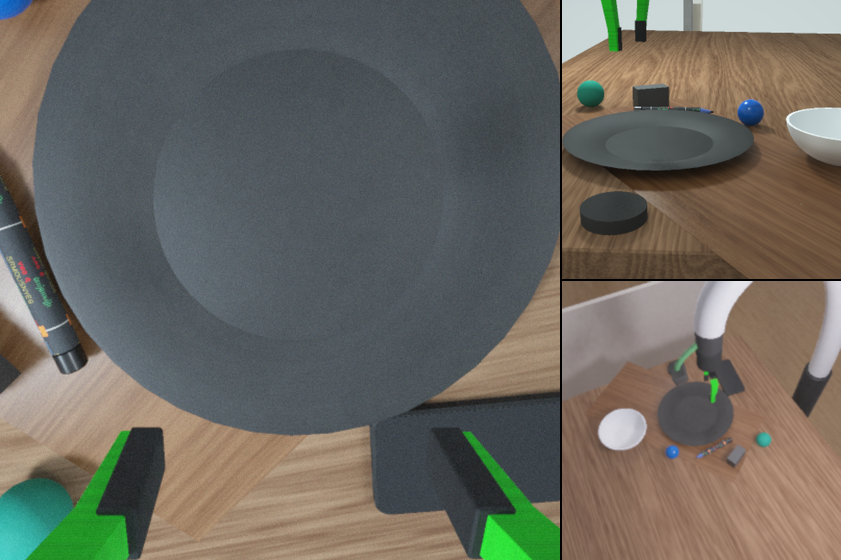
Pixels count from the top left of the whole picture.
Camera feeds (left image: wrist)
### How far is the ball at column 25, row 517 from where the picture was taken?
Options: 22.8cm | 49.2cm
22.8cm

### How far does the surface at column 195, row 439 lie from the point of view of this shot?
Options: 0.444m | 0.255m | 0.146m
0.255m

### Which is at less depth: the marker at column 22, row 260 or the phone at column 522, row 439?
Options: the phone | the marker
the marker

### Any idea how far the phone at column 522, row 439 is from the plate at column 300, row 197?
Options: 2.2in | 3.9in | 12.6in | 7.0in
7.0in

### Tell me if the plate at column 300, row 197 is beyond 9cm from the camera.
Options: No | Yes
Yes

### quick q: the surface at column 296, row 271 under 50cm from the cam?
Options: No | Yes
Yes

